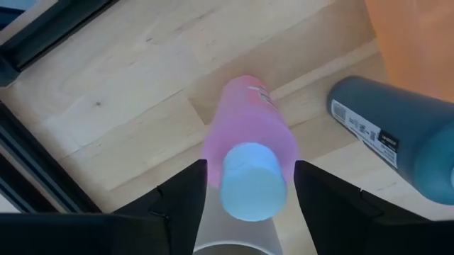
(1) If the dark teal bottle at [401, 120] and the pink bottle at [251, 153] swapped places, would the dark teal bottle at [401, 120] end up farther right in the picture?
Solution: no
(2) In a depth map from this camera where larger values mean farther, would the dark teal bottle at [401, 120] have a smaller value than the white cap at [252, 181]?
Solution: no
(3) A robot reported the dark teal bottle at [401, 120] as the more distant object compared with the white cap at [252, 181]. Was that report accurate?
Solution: yes
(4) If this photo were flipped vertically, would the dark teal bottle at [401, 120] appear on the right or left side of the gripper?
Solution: right
